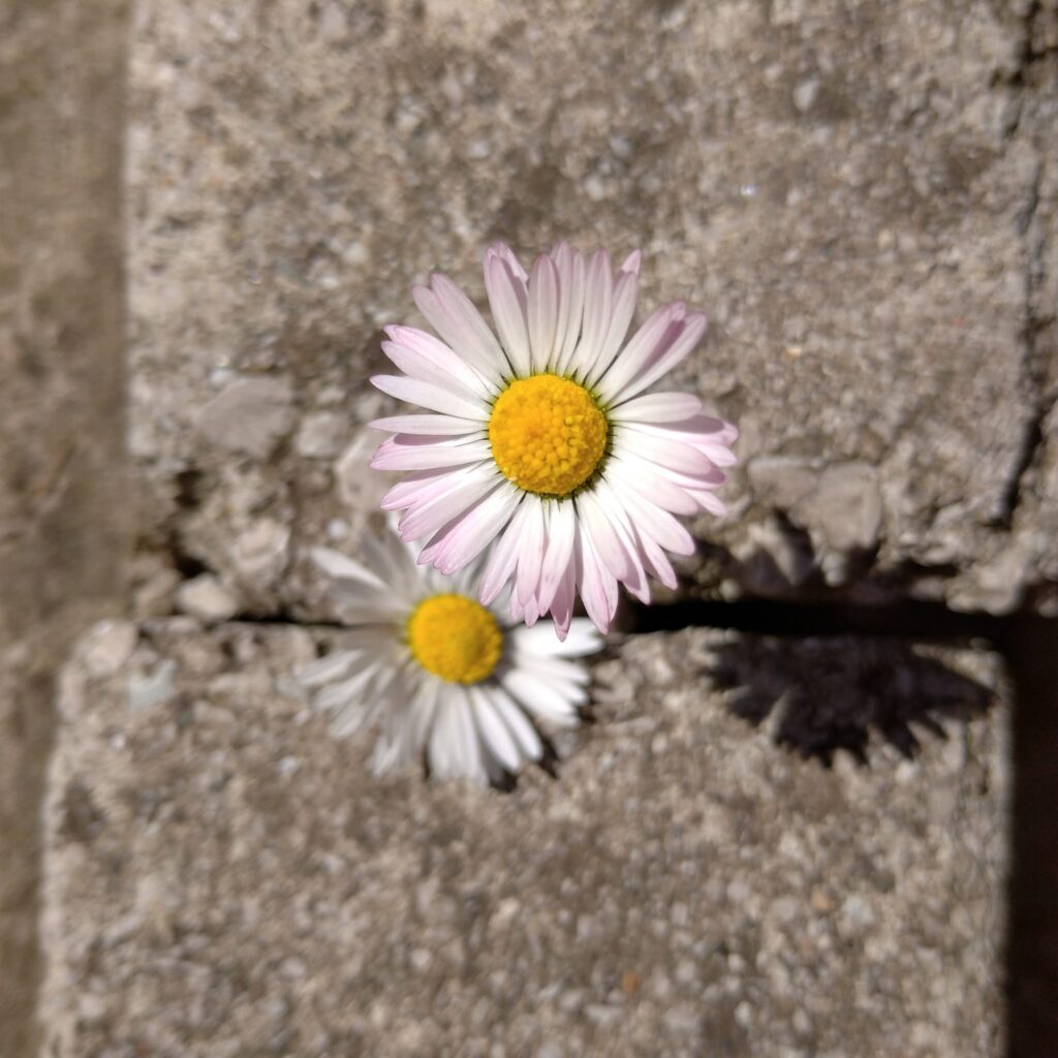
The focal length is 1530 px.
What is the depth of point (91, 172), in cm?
13.0
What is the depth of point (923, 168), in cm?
11.6
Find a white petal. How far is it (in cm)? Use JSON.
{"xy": [593, 313], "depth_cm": 9.7}
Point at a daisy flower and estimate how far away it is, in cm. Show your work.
Pixel: (549, 434)
Endpoints: (489, 250), (607, 627)
Size in the image = sqrt((607 - 489)^2 + (627 - 250)^2) = 395 px
Actual size: about 2.5 cm
Depth = focal length * actual size / size in the image = 1530 * 2.5 / 395 = 9.7 cm
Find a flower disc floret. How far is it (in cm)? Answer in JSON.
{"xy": [547, 434], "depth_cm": 9.8}
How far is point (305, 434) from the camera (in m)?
0.122
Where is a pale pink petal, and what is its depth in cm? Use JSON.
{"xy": [568, 304], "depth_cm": 9.7}
